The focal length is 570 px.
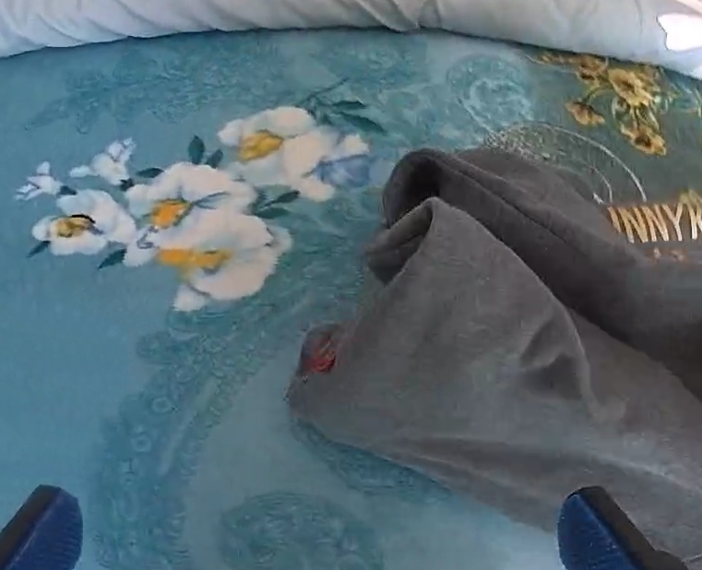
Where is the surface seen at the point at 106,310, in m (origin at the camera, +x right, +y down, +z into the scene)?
(-0.145, 0.014, 0.315)

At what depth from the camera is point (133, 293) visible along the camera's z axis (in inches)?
12.61

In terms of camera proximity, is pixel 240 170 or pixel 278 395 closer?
pixel 278 395

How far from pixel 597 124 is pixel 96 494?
0.430 meters

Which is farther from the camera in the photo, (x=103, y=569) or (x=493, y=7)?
(x=493, y=7)

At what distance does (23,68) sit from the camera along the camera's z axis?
38.5 centimetres

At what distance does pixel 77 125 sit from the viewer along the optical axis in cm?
36.7

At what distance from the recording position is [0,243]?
0.326 meters

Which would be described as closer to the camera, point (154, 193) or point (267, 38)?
point (154, 193)

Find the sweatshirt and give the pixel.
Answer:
(514,378)

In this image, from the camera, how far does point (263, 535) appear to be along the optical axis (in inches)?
10.59

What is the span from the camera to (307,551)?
10.52 inches

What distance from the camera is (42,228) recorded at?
33.3 centimetres

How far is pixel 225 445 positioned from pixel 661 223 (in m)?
0.334

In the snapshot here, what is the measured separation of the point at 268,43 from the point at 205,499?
12.91 inches

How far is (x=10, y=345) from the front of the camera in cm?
29.9

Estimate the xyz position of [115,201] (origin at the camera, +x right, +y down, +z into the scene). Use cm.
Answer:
(-15.2, -5.6, 34.5)

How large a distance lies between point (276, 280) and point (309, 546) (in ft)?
0.496
